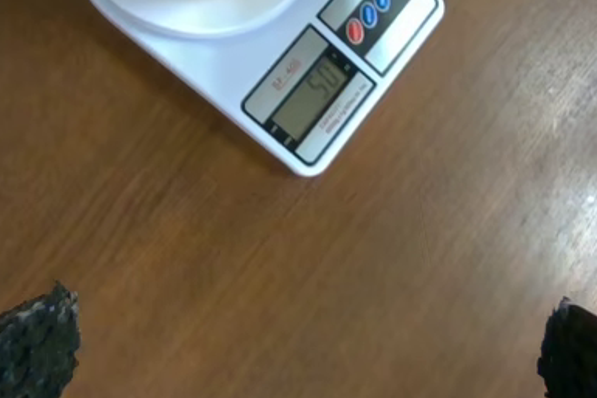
(1) How far does the scale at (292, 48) sit from the gripper fingertips? Reply in plain English.
Solution: From the fingertips, the distance to the scale comes to 22.5 cm.
